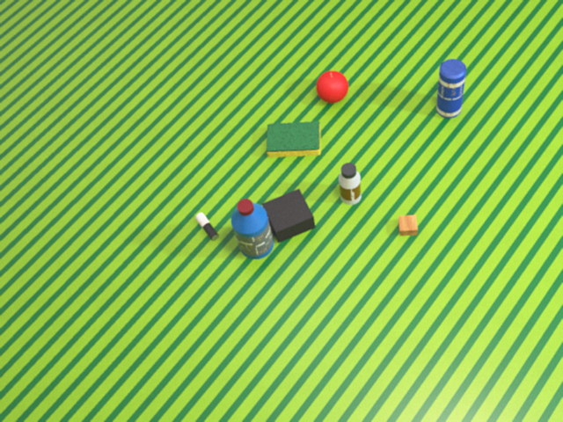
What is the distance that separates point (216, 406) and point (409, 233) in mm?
492

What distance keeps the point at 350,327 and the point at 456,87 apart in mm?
537

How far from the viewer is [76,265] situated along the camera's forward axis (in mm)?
1534

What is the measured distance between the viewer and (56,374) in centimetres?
141.1

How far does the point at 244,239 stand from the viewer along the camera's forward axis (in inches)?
56.15

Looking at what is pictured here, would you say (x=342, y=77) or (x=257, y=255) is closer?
(x=257, y=255)

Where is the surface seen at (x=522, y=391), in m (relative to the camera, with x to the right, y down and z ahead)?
(0.412, 0.310, 1.291)

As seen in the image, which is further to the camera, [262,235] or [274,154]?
[274,154]

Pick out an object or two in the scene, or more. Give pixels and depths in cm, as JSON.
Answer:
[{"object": "box", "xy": [288, 215], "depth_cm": 148.3}, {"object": "bottle", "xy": [252, 229], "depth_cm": 140.3}]

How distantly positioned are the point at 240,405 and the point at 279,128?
0.601m

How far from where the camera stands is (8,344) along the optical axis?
145.7cm

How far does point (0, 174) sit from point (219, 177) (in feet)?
1.646

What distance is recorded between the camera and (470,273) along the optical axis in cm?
141.9

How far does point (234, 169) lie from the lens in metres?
1.614

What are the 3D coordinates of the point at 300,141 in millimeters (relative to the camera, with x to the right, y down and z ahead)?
(40, -147, 1600)

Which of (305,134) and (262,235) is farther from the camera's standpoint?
(305,134)

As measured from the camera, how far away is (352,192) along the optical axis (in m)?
1.494

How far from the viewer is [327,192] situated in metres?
1.554
